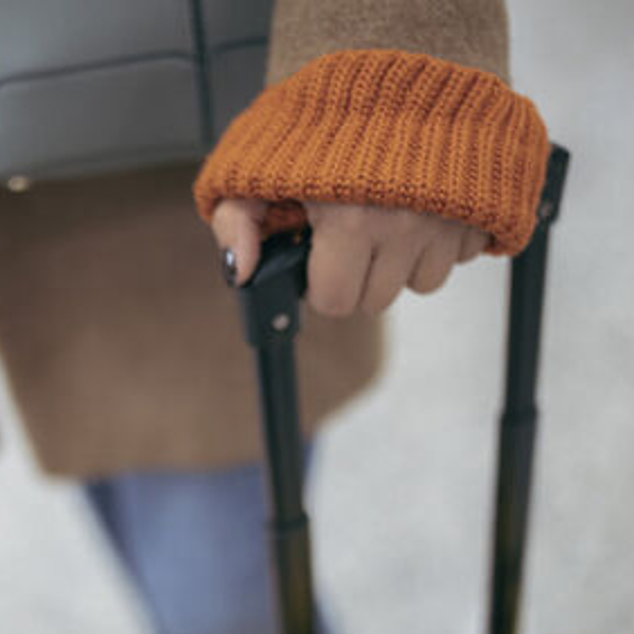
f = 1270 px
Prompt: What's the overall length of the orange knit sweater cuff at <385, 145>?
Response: 13.0 cm

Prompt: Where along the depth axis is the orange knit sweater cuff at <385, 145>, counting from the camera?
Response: 50.1 cm

